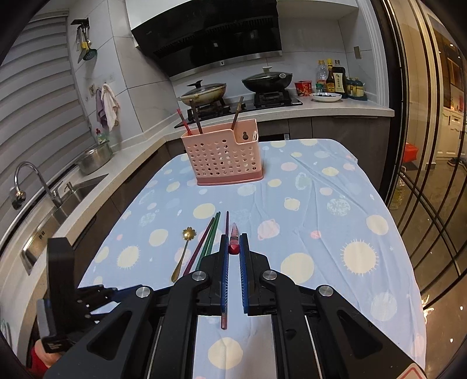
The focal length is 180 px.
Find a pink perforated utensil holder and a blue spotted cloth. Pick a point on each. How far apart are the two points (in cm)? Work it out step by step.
Pink perforated utensil holder: at (223, 157), depth ≈ 43.0 cm
Blue spotted cloth: at (321, 233), depth ≈ 28.3 cm
Offset across the image ≈ 23.6 cm
Depth offset = 43.0 - 28.3 = 14.7 cm
Total distance = √(offset across the image² + depth offset²) = √(23.6² + 14.7²) = 27.8 cm
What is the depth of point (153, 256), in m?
0.32
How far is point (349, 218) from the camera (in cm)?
29.1
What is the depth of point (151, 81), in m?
0.97
